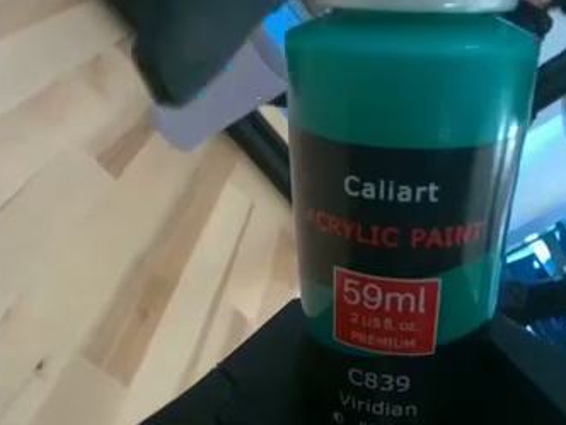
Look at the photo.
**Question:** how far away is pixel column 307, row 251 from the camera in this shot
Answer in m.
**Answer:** Estimated at 0.083 meters.

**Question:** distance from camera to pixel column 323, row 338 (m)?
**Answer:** About 0.084 meters.

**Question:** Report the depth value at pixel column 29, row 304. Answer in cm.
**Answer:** About 35.3 centimeters.

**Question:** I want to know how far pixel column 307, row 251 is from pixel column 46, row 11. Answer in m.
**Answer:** Roughly 0.521 meters in a straight line.

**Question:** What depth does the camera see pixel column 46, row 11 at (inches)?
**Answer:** It's roughly 20.5 inches from the lens.

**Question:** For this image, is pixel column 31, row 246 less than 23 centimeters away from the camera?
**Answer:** nope

